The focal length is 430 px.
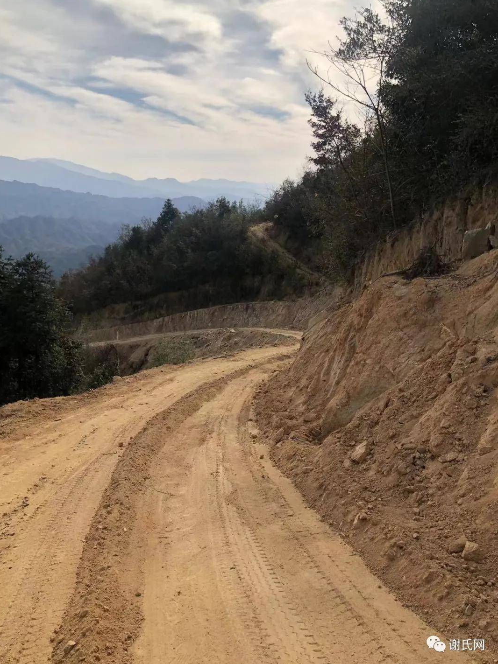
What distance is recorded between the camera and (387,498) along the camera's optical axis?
16.5 feet

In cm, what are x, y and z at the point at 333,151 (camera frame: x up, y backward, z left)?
(687, -1640, -320)

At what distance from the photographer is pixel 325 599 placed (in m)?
3.89

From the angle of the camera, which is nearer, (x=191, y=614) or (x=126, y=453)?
(x=191, y=614)

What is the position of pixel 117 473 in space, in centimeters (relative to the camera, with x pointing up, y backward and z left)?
(-222, -680, 206)

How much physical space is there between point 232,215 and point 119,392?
3332cm

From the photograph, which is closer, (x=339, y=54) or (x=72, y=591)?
(x=72, y=591)

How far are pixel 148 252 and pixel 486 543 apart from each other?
4674 cm

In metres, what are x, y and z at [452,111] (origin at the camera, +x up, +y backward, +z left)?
(5.52, -10.78, -5.08)

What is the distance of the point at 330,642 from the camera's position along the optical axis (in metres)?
3.42

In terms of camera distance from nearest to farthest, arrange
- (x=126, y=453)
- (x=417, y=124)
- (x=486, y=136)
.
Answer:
(x=126, y=453), (x=486, y=136), (x=417, y=124)

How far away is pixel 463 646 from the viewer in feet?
10.2

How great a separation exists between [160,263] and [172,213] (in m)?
9.19

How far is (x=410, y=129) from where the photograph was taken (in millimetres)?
11812

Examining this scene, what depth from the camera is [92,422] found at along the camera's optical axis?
9.45m

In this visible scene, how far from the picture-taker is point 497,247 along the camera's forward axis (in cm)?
781

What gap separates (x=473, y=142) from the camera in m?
10.2

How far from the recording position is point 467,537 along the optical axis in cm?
393

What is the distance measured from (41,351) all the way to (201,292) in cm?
2335

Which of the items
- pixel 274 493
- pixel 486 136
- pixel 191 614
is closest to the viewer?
pixel 191 614

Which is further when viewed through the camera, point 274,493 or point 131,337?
point 131,337

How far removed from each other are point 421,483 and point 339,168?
549 inches

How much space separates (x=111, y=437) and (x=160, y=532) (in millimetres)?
3600
